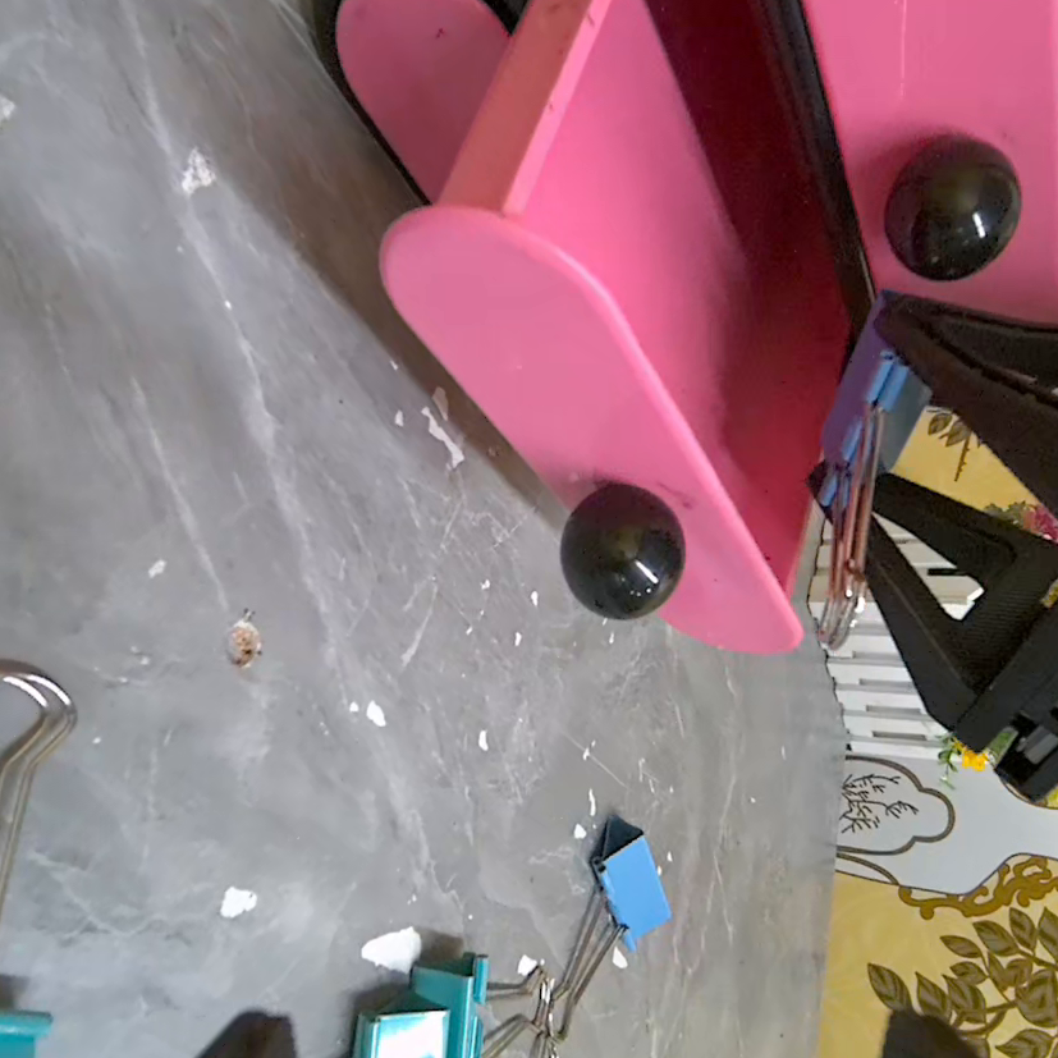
The true width of the top knob is 3 cm.
